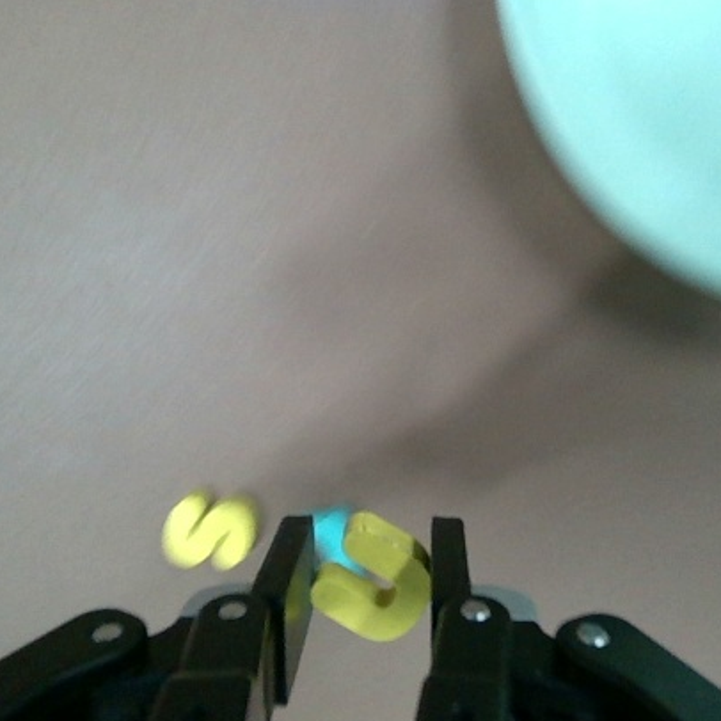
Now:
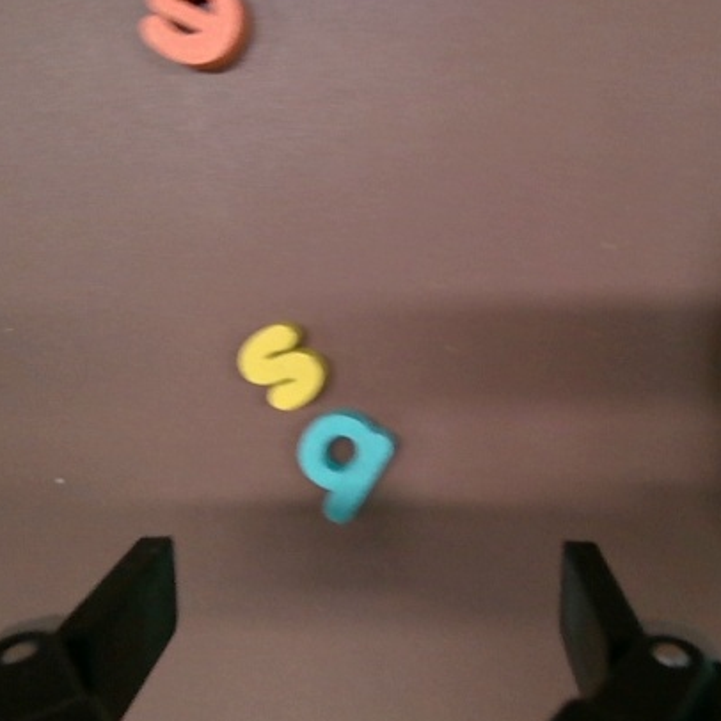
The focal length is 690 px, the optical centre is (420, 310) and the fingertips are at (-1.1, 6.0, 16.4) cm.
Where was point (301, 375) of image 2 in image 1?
[231, 524]
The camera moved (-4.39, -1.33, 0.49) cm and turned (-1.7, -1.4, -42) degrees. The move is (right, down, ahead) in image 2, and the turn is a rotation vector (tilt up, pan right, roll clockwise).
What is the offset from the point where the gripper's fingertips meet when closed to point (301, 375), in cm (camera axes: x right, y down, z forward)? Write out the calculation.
Match in image 1: (231, 524)
Lens distortion: small
With the camera's turn undone = (231, 524) rotated by (1.7, 1.4, 42) degrees = (163, 329)
Shift in x = 163 - 301 = -138 px
Pixels from centre = 163 - 420 = -257 px
Depth = (focal length * move right - pixels from centre * move ahead) / shift = (690 * (-4.39) - (-257) * 0.49) / (-138) = (-3029.1 - (-125.93)) / (-138) = -2903.17 / (-138) = 21.0 cm
Right of the camera = (x - centre x) * depth / focal length = (301 - 420) * 21.0 / 690 = -3.6 cm
Down from the camera = (y - centre y) * depth / focal length = (375 - 310) * 21.0 / 690 = 2.0 cm
From the fingertips = (right, down, depth) - fingertips = (-3.6, 2.0, 21.0) - (-1.1, 6.0, 16.4) = (-2.5, -4.0, 4.6) cm
Would closing now pinch that exact spot? no
